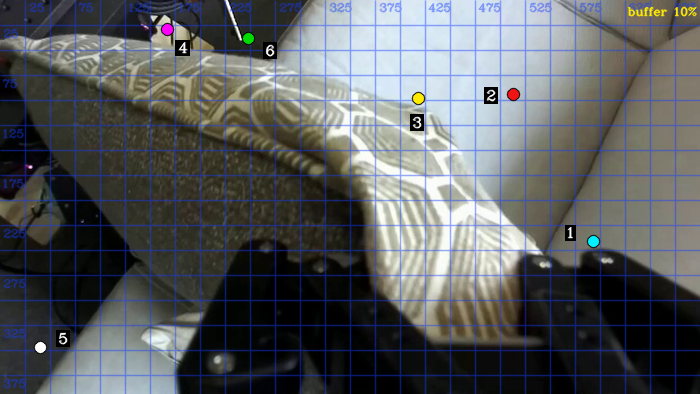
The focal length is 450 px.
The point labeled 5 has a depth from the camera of 100.1 cm.
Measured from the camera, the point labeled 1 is 69.3 cm away.
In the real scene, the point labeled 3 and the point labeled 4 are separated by 66.1 cm, point to point.
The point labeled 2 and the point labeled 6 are 74.7 cm apart.
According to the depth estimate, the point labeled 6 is 124.1 cm from the camera.
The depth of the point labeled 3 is 81.5 cm.
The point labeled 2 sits 84.7 cm from the camera.
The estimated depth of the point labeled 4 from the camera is 107.8 cm.
